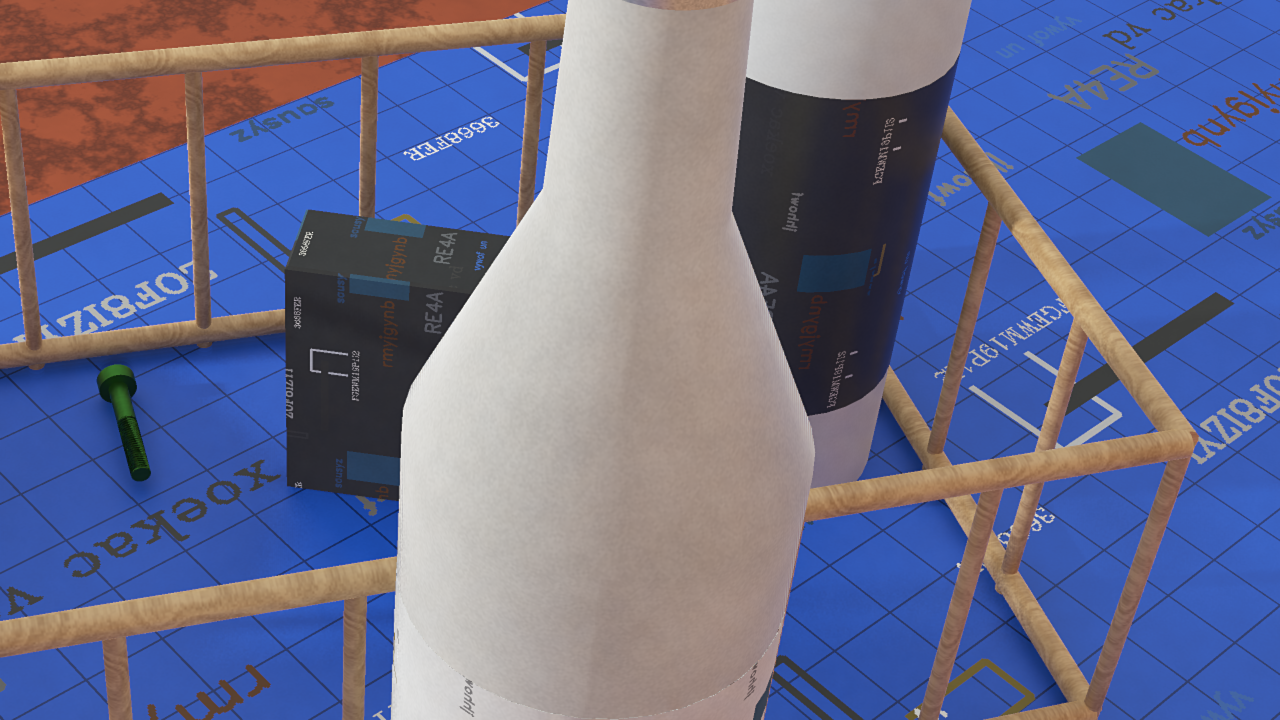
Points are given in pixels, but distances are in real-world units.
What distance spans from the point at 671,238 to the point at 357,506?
12.17 inches

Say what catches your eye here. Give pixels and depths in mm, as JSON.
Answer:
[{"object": "bolt", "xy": [120, 395], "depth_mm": 651}]

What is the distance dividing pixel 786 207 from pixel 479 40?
0.396ft

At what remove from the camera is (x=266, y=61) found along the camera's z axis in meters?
0.622

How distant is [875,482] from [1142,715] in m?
0.150

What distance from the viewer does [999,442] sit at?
68.7 centimetres

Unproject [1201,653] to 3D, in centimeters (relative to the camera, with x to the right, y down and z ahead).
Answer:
(16.3, 8.5, 62.4)

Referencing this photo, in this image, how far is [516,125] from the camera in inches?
31.41

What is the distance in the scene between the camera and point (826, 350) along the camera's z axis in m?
0.611

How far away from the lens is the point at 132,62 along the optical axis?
60.9 centimetres

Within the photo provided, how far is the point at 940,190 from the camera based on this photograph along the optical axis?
0.792 meters

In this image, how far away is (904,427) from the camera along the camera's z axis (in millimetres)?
679

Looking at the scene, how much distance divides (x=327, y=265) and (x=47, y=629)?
169mm

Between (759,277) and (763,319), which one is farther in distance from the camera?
(759,277)

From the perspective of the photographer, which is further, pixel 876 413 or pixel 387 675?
pixel 876 413

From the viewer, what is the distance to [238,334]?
0.683 m

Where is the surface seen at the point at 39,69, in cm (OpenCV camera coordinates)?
(-16.8, -8.1, 60.2)
